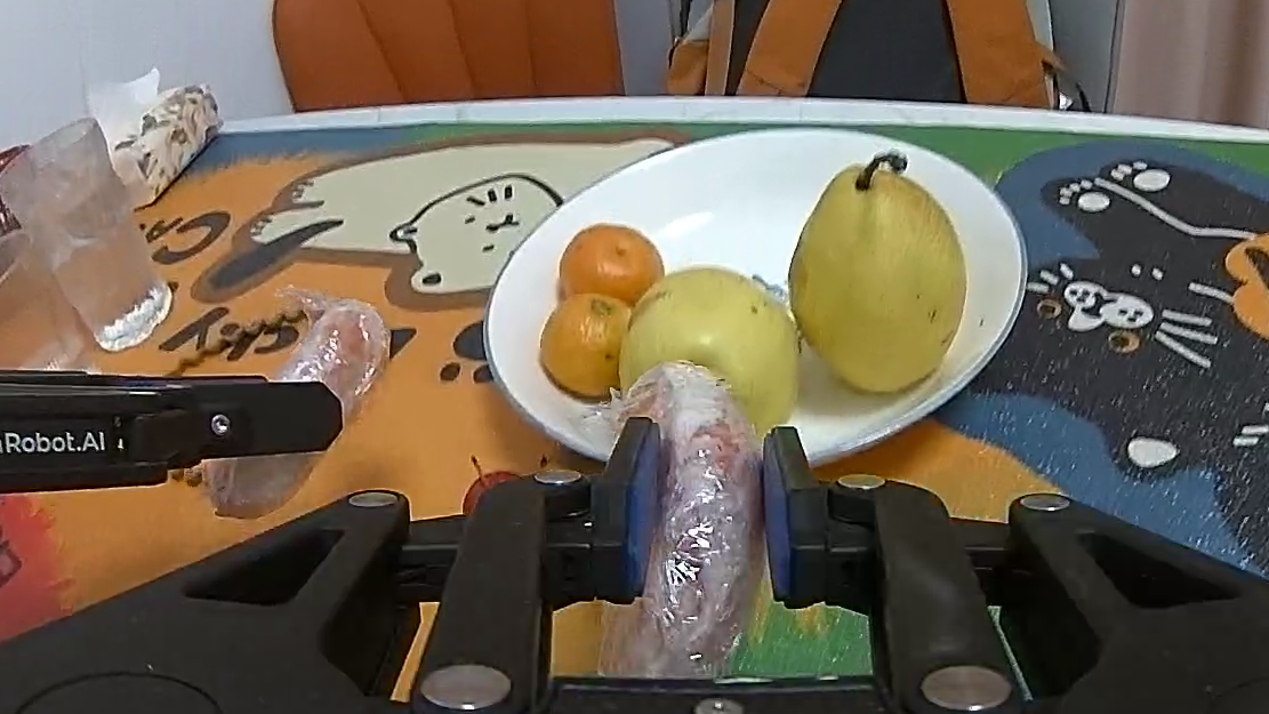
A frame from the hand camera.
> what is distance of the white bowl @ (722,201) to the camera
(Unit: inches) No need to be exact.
16 in.
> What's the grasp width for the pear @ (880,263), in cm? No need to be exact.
6 cm.
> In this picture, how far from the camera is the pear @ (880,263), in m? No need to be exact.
0.26 m.
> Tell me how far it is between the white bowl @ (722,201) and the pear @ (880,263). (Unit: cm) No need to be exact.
15 cm.
